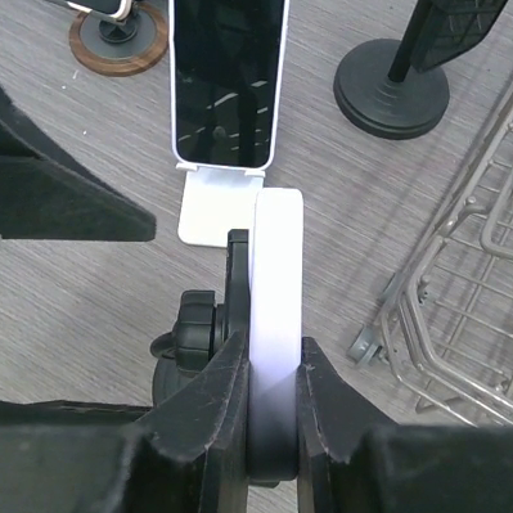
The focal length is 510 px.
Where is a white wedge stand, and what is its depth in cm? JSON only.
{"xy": [275, 239], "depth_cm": 12.3}
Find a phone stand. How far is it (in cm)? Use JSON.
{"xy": [118, 37], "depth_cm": 47.3}
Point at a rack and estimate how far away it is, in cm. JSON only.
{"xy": [499, 320], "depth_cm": 41.6}
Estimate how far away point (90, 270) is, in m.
0.402
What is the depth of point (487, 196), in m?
0.459
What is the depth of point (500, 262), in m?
0.435
